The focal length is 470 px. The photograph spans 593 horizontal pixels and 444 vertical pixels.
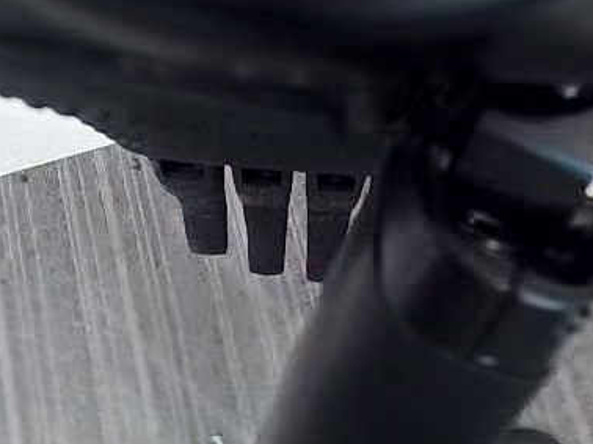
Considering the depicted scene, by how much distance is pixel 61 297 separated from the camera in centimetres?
61.6

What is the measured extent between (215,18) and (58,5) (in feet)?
0.051

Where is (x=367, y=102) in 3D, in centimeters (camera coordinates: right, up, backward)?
(0.9, 1.5, -6.0)

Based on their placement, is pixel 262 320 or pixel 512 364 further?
pixel 262 320

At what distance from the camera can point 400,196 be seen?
2.26 inches

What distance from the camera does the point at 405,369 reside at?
0.062 m

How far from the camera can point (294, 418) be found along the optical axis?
0.264 feet

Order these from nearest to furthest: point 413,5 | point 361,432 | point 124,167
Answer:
point 413,5 → point 361,432 → point 124,167

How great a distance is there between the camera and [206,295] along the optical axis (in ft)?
1.921

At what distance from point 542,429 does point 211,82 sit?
0.543 meters

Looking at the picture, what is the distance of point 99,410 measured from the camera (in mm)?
556

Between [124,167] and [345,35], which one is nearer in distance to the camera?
[345,35]

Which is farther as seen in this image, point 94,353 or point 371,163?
point 94,353

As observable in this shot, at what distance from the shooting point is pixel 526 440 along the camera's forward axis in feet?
1.520

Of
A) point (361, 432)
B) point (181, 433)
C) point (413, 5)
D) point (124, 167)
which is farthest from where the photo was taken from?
point (124, 167)

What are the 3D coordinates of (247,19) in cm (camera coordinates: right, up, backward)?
(-0.5, 2.0, -5.2)

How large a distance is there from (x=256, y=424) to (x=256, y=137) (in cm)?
51.2

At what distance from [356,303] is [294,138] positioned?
0.025m

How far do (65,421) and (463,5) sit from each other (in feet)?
2.083

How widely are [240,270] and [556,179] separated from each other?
1.805 ft

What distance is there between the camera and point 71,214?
25.88 inches

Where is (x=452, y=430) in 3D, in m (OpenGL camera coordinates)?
(0.023, -0.031, -0.066)

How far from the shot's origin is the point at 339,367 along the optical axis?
0.226 feet
